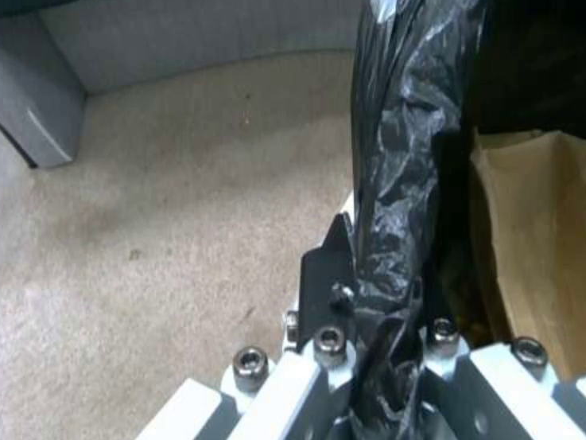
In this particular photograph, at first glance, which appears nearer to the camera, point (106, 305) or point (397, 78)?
point (397, 78)

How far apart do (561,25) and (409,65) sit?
3.78 inches

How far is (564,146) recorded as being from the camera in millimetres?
181

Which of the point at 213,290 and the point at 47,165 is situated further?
the point at 47,165

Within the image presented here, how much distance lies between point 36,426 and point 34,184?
287 millimetres

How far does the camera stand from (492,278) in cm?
19.6

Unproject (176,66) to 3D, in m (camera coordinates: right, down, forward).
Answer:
(-0.191, -0.190, 0.655)

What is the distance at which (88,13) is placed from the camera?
58.7cm

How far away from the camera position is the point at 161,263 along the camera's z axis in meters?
0.505

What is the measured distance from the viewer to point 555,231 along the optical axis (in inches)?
7.56

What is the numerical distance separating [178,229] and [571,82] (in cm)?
45.6

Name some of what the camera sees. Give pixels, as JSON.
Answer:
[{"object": "glossy black liner", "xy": [397, 197]}]

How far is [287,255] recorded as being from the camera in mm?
484

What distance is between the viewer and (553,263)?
19.4 cm

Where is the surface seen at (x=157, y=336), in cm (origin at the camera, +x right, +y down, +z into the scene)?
(-16.2, 10.6, 46.2)

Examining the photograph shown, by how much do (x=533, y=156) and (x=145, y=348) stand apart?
42.3cm

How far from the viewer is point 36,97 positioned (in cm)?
53.8
